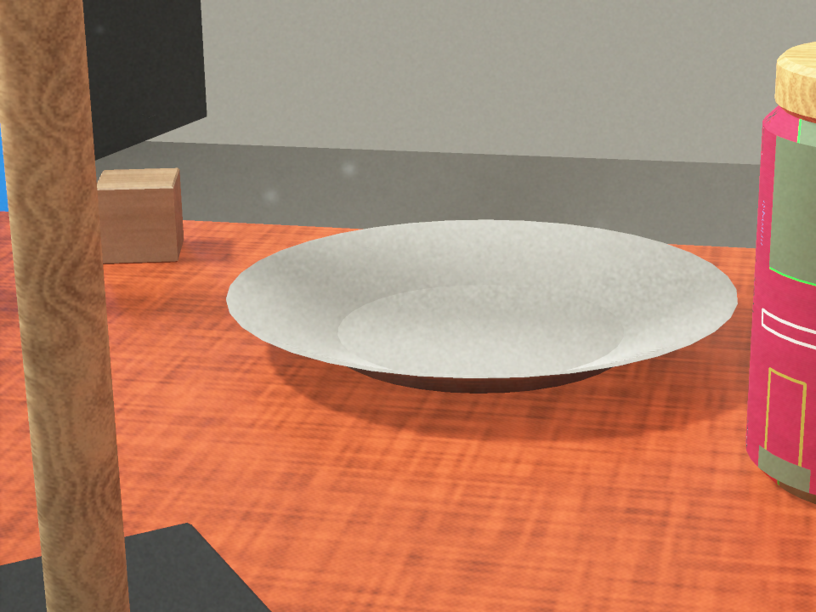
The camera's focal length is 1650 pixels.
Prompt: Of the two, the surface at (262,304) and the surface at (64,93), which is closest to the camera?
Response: surface at (64,93)

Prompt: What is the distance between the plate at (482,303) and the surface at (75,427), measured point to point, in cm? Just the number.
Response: 32.5

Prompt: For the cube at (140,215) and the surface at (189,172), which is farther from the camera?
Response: surface at (189,172)

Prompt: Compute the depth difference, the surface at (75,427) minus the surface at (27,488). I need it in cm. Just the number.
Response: -15.7

